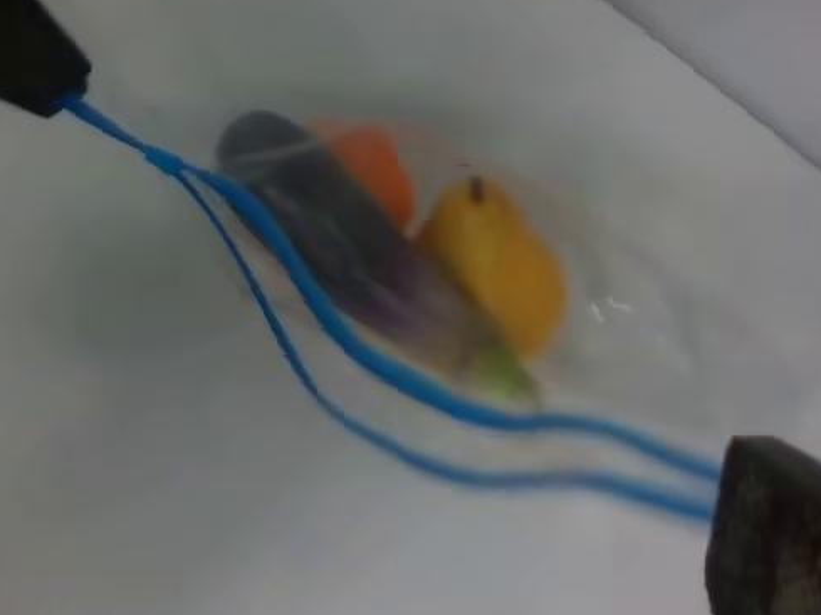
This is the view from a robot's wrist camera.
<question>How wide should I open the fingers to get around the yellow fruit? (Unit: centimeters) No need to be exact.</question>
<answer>4 centimeters</answer>
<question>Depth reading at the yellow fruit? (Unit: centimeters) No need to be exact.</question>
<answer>44 centimeters</answer>
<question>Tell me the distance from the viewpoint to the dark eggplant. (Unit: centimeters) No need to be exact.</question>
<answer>45 centimeters</answer>
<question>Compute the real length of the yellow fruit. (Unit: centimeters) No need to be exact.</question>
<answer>8 centimeters</answer>
